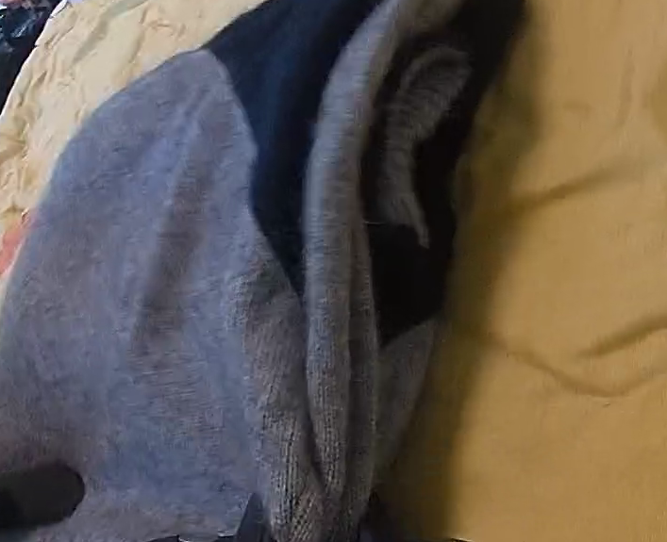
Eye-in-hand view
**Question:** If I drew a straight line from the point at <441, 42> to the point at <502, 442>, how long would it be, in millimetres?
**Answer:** ~115 mm

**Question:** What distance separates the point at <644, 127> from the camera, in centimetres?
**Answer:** ~15.7 cm

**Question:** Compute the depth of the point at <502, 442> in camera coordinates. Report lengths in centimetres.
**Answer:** ~14.2 cm

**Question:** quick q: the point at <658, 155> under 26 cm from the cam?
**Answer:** Yes

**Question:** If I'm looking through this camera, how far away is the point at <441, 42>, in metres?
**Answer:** ~0.194 m

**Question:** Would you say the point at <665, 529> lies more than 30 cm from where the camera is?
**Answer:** No

